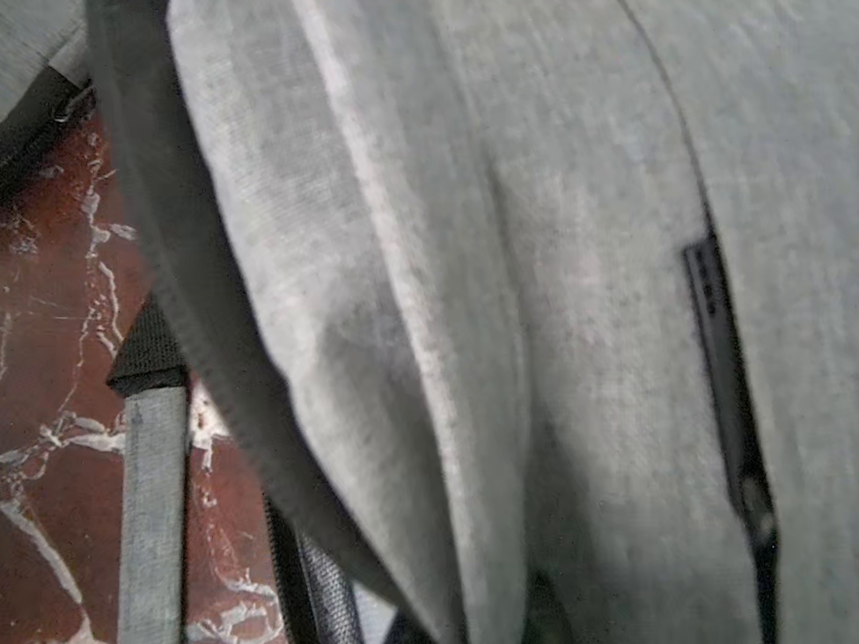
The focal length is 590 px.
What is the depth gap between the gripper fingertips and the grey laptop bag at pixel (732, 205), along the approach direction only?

2.4cm

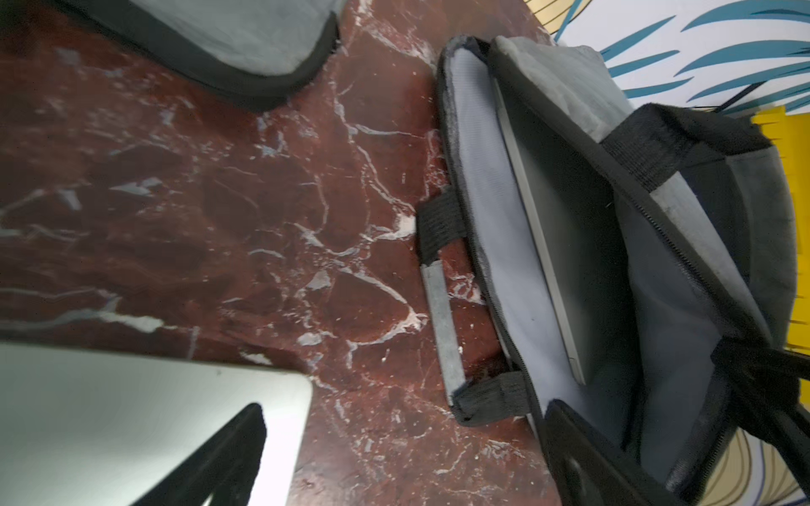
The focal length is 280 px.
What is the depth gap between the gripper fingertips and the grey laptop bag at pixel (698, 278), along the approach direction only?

7.3cm

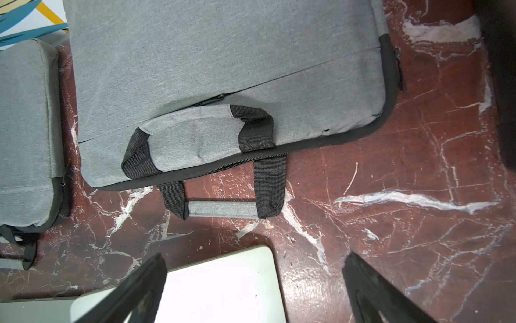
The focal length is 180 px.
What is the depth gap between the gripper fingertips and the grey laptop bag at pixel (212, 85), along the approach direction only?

15.7cm

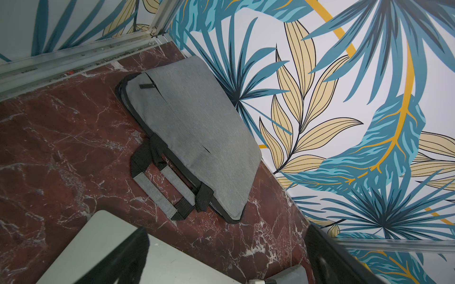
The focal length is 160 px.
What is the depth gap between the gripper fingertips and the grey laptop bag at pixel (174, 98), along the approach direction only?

32.4cm

